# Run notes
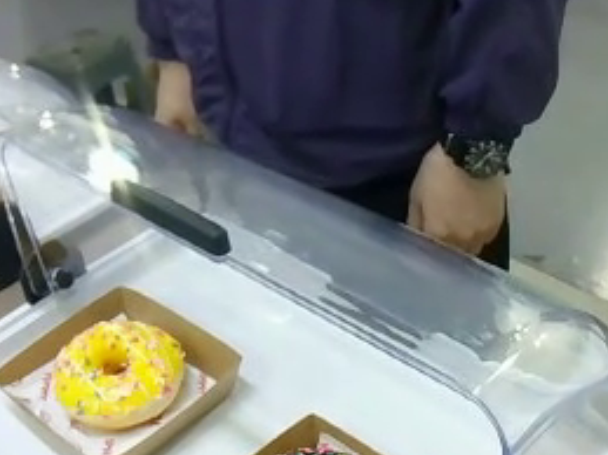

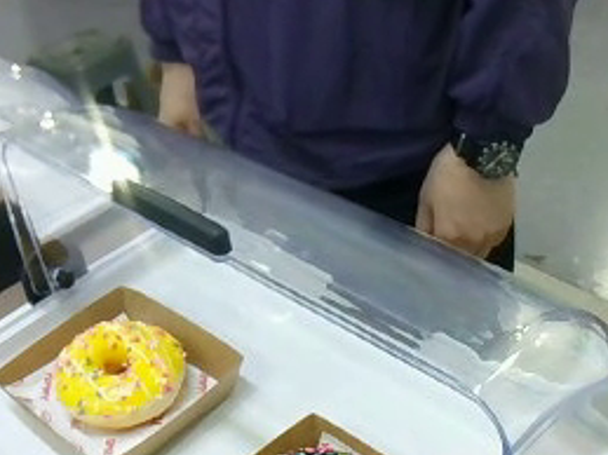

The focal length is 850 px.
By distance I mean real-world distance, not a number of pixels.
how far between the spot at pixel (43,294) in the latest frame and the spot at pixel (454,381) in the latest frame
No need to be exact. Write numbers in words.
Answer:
forty-two centimetres
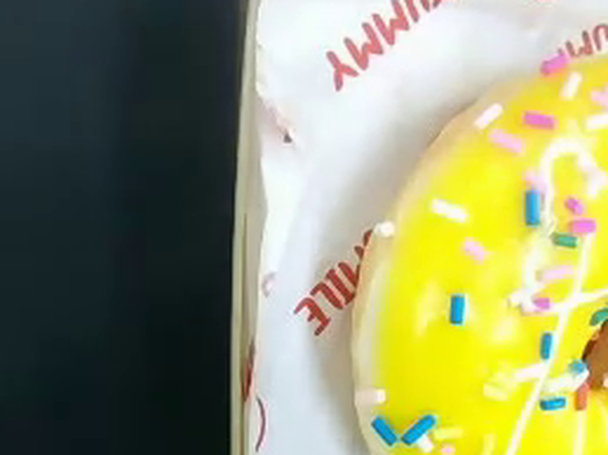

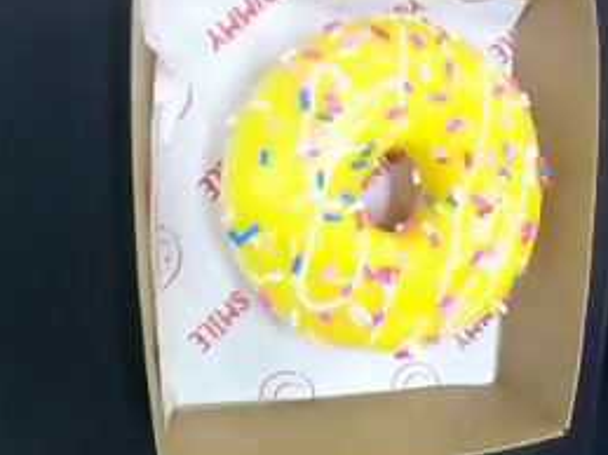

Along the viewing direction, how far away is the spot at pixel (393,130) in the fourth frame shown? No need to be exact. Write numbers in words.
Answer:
twenty-one centimetres
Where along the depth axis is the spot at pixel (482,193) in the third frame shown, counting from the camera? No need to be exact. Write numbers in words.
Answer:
eleven centimetres
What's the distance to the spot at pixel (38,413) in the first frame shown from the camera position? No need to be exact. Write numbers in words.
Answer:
fifty-eight centimetres
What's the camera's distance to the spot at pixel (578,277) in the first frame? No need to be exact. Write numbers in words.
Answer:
two hundred two centimetres
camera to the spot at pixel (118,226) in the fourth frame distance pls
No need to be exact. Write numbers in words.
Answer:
twenty-four centimetres
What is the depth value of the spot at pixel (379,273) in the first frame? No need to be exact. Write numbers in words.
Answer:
forty-three centimetres
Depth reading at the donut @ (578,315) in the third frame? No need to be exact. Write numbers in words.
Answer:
twelve centimetres
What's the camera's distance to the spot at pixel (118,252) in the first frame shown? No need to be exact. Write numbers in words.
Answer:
seventy-one centimetres
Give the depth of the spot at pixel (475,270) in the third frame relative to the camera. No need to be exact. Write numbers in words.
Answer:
eleven centimetres
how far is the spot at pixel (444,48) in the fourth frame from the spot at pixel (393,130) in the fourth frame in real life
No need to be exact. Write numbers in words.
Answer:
three centimetres
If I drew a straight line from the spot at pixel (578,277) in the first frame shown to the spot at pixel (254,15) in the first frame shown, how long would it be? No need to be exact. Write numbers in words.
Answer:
one hundred forty-six centimetres
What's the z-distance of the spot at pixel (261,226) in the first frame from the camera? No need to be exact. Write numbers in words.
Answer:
forty-six centimetres
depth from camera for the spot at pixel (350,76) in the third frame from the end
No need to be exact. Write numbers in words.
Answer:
seventy-nine centimetres
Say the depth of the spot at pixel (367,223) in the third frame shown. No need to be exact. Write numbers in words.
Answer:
fourteen centimetres
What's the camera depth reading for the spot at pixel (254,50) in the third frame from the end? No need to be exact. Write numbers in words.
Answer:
eighty-two centimetres
